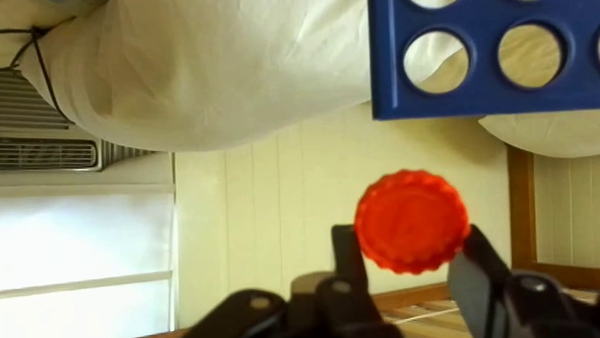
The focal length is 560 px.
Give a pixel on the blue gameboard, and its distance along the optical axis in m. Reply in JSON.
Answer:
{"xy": [579, 11], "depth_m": 0.205}

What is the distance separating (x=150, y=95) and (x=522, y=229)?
1797 millimetres

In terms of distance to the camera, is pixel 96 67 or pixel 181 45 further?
pixel 96 67

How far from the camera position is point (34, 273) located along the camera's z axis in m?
1.188

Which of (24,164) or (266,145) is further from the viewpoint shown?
(266,145)

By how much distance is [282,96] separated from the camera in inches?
22.95

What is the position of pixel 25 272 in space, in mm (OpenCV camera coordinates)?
(-578, 218, 1177)

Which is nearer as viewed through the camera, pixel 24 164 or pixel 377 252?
pixel 377 252

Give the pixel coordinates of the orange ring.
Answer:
(412, 216)

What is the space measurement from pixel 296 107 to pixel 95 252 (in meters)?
0.834

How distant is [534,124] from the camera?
1457 mm

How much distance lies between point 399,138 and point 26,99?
43.51 inches

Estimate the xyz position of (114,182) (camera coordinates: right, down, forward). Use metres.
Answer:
(-0.428, 0.032, 1.293)

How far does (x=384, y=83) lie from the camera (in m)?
0.213

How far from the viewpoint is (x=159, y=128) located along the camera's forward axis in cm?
61.4

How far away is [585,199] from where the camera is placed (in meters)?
1.893

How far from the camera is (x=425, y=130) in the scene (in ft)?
6.236

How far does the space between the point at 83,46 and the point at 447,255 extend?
594 millimetres

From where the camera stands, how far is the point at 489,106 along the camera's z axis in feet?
0.692
